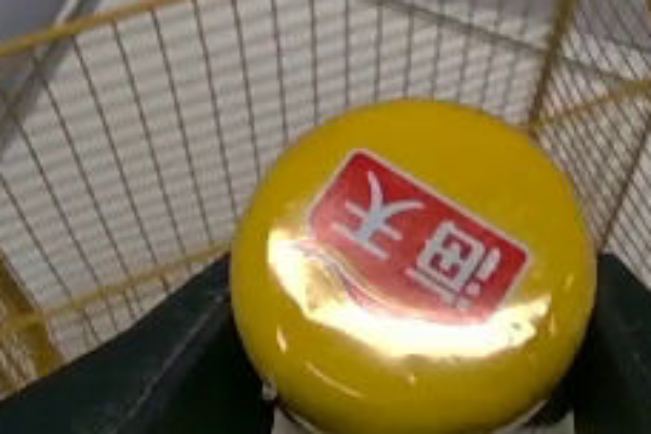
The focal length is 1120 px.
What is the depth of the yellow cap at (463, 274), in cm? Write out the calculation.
True span ≈ 3.6 cm
Opposite edges: (232, 274), (592, 274)
Apparent span = 592 - 232 = 360 px
Distance = focal length × true span / apparent span = 1120 × 3.6 / 360 = 11.2 cm
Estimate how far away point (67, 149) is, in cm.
59.6
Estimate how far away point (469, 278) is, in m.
0.110
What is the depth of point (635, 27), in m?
0.659
